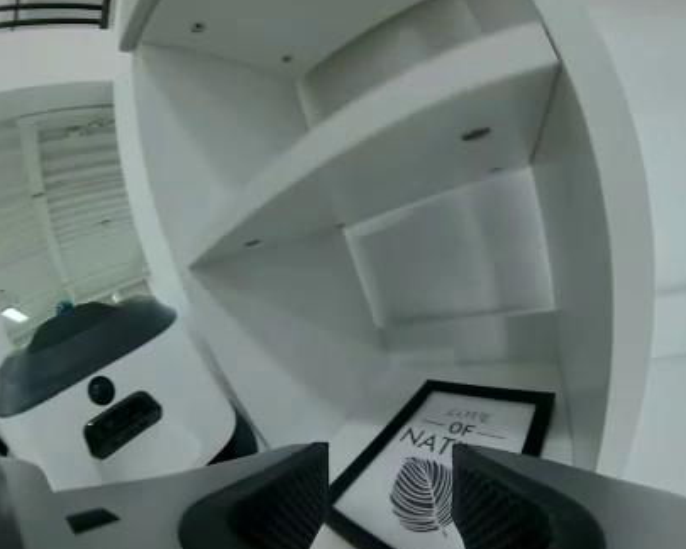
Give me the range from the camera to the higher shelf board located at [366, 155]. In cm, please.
11.0
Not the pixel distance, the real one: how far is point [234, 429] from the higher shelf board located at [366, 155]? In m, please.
0.707
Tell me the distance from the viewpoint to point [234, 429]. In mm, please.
578
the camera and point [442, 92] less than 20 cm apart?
yes
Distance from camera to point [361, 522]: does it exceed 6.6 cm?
yes
